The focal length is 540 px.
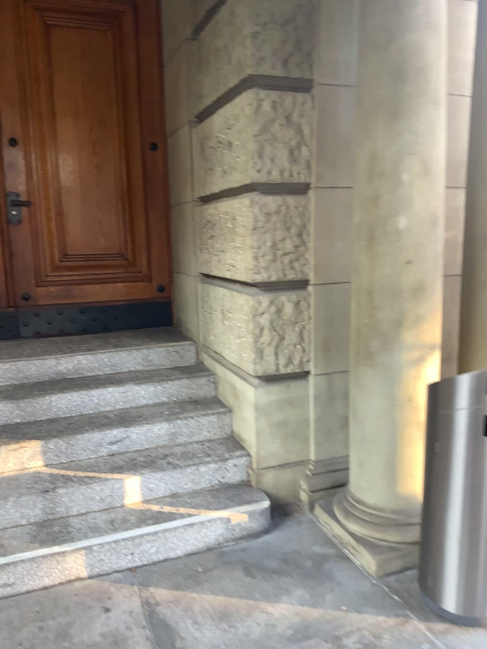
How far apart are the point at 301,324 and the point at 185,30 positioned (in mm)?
2116

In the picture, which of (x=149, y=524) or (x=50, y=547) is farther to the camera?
(x=149, y=524)

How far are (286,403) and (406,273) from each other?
3.38 ft

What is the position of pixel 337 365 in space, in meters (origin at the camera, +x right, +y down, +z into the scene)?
(0.53, 0.27, 3.03)

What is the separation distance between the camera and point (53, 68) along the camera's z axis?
3.84 meters

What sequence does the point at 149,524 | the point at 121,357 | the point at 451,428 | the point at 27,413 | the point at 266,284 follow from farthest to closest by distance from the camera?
the point at 121,357 → the point at 27,413 → the point at 266,284 → the point at 149,524 → the point at 451,428

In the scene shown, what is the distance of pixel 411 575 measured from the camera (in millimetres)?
2367

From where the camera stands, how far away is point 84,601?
2291 millimetres

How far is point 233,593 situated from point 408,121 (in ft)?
7.08

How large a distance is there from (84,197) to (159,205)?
1.90ft

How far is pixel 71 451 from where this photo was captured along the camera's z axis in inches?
116

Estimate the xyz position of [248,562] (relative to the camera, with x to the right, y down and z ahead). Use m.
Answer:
(0.03, 1.15, 2.53)

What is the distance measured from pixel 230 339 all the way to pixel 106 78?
225 cm

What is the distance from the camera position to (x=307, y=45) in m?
2.74

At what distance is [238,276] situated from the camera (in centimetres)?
299

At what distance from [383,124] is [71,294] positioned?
2.69 meters

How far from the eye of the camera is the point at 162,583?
7.87 feet

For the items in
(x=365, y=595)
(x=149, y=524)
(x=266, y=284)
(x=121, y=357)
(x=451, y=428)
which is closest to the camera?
(x=451, y=428)

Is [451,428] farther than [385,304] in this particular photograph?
No

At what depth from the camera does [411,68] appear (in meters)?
2.25

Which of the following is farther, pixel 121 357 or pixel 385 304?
pixel 121 357

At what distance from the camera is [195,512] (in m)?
2.73

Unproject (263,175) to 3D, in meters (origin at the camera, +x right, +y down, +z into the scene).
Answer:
(0.11, -0.73, 2.76)
